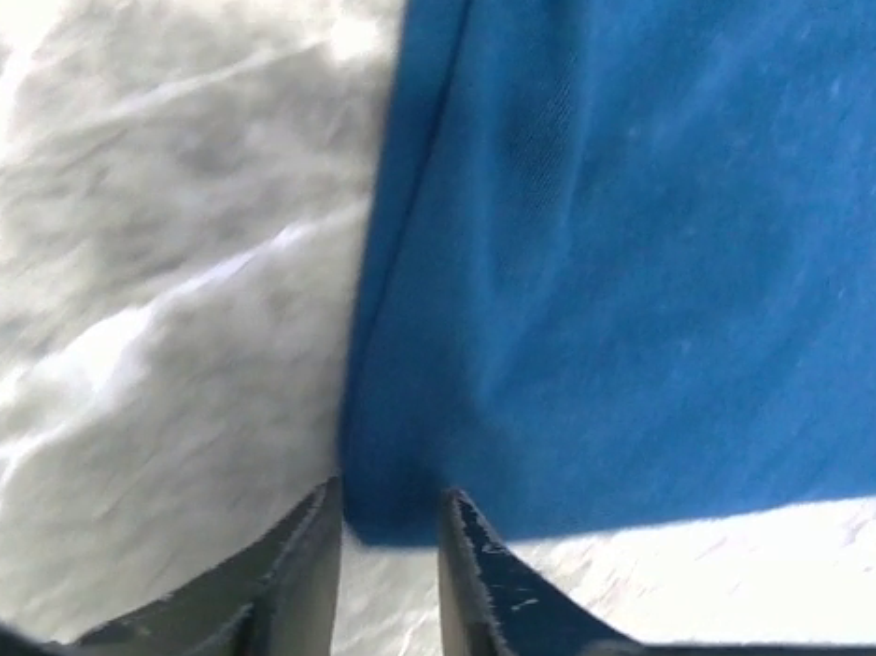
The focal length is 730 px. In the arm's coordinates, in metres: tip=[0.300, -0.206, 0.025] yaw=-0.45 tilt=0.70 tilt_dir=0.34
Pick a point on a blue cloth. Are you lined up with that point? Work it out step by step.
Blue cloth: pixel (692, 242)
Spot straight below the gripper: (367, 483)
Gap right in the picture ≈ 0.085 m
Gap up in the picture ≈ 0.045 m
Picture right, in the arm's axes = (cos(yaw), sin(yaw)) = (cos(-0.45), sin(-0.45)) = (0.900, -0.435)
Picture up, in the arm's axes = (-sin(yaw), cos(yaw)) = (0.435, 0.900)
Move = gap right * picture right + gap up * picture up = 0.085 * (0.900, -0.435) + 0.045 * (0.435, 0.900) = (0.096, 0.004) m
Target = tip + move = (0.300, -0.206) + (0.096, 0.004) = (0.396, -0.202) m
Distance to move = sqrt(0.096^2 + 0.004^2) = 0.096 m
Lined up (within 0.02 m)? 0.096 >= 0.02, so no
